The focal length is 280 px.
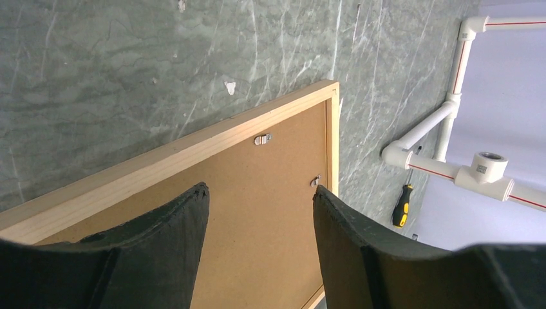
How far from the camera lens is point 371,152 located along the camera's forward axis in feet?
1.546

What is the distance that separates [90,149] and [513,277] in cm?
19.4

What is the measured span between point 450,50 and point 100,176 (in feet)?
2.431

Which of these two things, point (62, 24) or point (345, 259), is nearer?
point (345, 259)

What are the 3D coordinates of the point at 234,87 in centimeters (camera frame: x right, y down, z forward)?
(-3.2, -5.7, 23.0)

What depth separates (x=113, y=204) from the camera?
176mm

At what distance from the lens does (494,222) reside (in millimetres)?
781

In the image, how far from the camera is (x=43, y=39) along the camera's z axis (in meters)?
0.138

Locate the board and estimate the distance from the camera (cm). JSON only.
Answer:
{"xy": [257, 219], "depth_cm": 28.6}

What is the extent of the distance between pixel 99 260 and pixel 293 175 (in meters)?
0.260

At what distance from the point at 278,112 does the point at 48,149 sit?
16.5 cm

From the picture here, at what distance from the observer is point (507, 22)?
57.8 cm

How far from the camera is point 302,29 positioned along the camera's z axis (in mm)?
270

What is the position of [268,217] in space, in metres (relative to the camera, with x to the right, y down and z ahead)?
(-0.004, 0.066, 0.298)

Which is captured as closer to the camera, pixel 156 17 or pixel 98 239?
pixel 98 239

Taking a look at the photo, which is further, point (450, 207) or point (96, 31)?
point (450, 207)

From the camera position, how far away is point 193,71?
20.1cm

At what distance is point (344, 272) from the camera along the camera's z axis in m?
0.084
